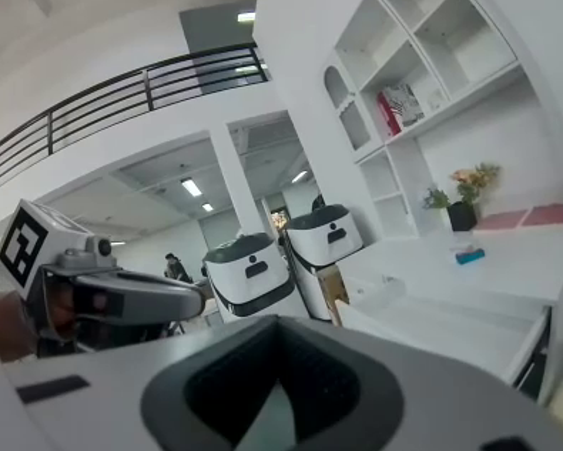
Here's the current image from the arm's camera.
What is the true 3D distance from the spot at (321, 167) to the spot at (304, 87)?
(A) 6.30 metres (B) 1.67 metres (C) 0.86 metres (D) 3.24 metres
C

Camera distance of the spot at (442, 301)?
(A) 0.20 metres (B) 0.63 metres (C) 0.43 metres (D) 0.30 metres
B

What's the range from the camera to the spot at (304, 87)?
(A) 1.93 metres (B) 2.85 metres
A

